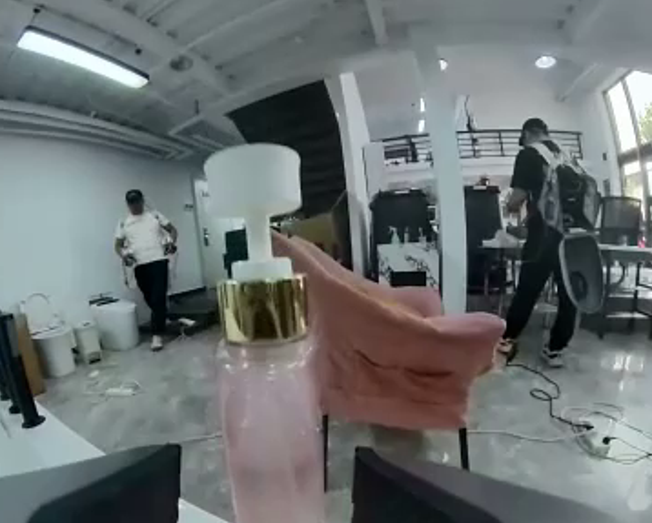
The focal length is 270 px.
> How far apart, point to point, are pixel <164, 430> and the pink chair at <394, 338>? Roughly is fine.
roughly 122 cm
> Checking: how far is the pink chair at <394, 338> from my camera right now? Roughly is fine.
roughly 70 cm
> So how far away from us is pixel <197, 339> in this picture? Roughly is fine.
roughly 258 cm
> Looking at this photo, is pixel <483, 246> farther from the camera than pixel <164, 430>?
yes
> Depth of pixel <275, 385> from the viewer? Roughly is fine.
roughly 9 cm
> Pixel <153, 268> and pixel <117, 157>: which one is nearer to the camera?
pixel <153, 268>
> Looking at this photo, what's the depth of pixel <470, 451>? Roughly is fine.
roughly 93 cm
